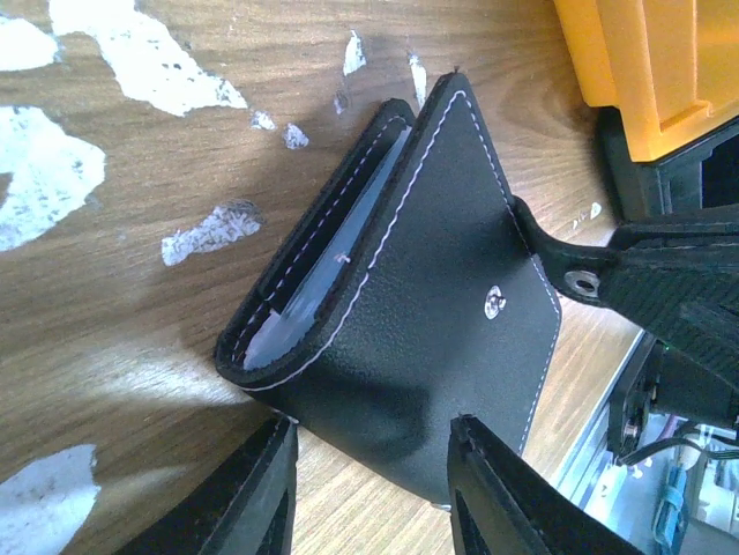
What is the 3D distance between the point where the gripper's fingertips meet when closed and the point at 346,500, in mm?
32

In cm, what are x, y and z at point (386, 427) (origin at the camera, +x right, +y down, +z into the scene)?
(0.4, 3.0, 9.4)

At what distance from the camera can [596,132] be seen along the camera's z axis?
22.8 centimetres

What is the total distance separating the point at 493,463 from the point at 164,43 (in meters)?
0.08

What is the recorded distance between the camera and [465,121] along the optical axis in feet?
0.33

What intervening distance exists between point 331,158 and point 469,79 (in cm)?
6.2

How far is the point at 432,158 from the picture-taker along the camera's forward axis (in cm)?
9.1

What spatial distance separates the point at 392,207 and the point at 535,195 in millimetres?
117

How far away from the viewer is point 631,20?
0.14 meters

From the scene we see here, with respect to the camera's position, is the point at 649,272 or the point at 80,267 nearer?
the point at 80,267

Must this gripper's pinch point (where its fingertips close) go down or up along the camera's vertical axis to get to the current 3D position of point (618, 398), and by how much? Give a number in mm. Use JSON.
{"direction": "down", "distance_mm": 52}

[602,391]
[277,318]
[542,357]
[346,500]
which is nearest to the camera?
[277,318]

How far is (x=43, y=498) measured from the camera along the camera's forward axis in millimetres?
65

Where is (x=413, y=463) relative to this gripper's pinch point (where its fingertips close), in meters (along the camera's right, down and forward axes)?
(0.010, 0.008, 0.010)

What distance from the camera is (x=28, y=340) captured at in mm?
61

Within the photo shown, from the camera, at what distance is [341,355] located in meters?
0.08

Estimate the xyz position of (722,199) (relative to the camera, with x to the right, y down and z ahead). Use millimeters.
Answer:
(210, -49, 265)

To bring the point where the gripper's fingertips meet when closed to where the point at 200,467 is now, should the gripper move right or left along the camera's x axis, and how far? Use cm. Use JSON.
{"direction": "left", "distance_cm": 3.2}

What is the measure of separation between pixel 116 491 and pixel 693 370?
0.42 metres

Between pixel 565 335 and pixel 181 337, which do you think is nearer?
pixel 181 337

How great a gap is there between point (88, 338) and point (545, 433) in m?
0.22

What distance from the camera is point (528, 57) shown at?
16.0 cm

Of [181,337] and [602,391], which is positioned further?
[602,391]

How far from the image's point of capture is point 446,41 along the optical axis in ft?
0.40

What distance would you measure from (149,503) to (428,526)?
0.10 m

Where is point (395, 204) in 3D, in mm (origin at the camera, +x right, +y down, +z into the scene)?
(5, -15, 84)

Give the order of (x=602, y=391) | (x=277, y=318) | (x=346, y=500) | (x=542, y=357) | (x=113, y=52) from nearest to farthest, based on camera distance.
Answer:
1. (x=113, y=52)
2. (x=277, y=318)
3. (x=346, y=500)
4. (x=542, y=357)
5. (x=602, y=391)
